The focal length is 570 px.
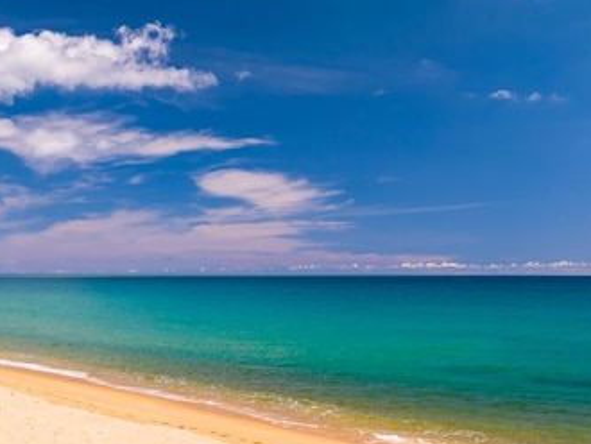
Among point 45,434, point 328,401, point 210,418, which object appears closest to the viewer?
point 45,434

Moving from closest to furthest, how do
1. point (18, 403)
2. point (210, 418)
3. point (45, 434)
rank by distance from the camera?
1. point (45, 434)
2. point (18, 403)
3. point (210, 418)

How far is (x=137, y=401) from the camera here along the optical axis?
74.6 feet

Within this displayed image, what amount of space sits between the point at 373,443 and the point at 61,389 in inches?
547

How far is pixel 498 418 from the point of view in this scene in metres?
22.6

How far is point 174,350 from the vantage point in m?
39.7

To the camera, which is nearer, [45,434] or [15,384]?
[45,434]

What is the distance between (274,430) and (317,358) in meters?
17.6

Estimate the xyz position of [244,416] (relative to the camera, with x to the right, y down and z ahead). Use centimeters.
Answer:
(-206, 788, 2201)

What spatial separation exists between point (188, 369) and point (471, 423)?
54.5ft

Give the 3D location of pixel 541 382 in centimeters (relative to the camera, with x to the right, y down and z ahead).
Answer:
(1301, 867, 3003)

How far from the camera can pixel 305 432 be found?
790 inches

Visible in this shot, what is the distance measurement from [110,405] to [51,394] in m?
2.81

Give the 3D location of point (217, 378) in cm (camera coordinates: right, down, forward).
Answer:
(-421, 855, 2968)

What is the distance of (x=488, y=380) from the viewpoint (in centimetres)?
3016

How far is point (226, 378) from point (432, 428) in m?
12.4

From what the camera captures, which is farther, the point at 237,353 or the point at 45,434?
the point at 237,353

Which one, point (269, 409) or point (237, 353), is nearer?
point (269, 409)

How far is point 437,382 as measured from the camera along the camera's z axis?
29.5 m

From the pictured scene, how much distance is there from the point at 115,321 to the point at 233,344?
84.7 feet

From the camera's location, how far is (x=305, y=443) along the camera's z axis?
59.7 feet

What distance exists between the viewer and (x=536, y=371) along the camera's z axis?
110 ft

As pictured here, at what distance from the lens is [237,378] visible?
29807mm
